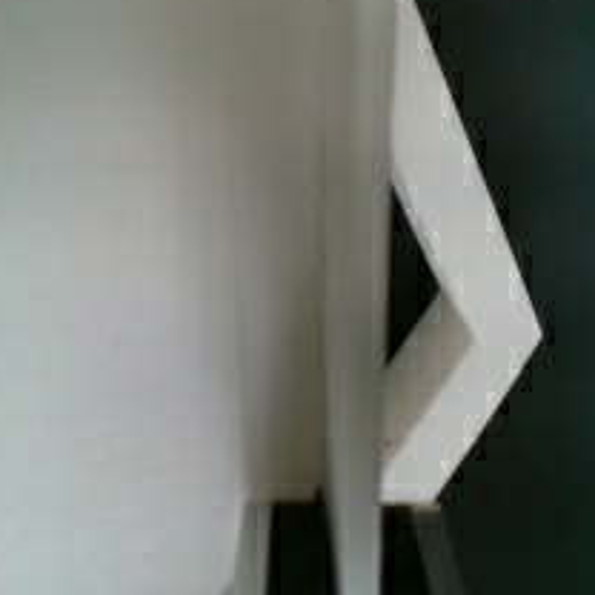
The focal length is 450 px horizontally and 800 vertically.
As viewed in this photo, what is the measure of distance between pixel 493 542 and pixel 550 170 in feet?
0.334

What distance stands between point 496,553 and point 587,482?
0.049 meters

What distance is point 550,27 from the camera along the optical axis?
17.0cm

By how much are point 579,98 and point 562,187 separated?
0.067ft

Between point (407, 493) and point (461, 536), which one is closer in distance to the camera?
point (407, 493)

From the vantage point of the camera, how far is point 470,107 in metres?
0.172

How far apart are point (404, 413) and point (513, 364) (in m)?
0.042

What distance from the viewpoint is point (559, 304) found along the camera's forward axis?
19.5 centimetres

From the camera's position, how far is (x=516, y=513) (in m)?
0.215

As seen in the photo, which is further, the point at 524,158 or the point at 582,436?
the point at 582,436

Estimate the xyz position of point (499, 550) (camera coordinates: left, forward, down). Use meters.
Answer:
(-0.098, 0.218, 0.069)

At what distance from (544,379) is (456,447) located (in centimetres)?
5.9

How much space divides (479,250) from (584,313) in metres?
0.074

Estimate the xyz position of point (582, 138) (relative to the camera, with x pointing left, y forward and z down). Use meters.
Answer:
(-0.115, 0.181, -0.036)

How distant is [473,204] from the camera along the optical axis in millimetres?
156

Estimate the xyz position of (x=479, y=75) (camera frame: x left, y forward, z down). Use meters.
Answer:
(-0.069, 0.170, -0.047)

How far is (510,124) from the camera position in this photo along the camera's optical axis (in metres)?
0.175

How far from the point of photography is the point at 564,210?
18.6 cm

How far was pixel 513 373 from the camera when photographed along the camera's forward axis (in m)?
0.171

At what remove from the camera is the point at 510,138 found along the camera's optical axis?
176 mm

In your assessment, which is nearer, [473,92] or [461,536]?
[473,92]
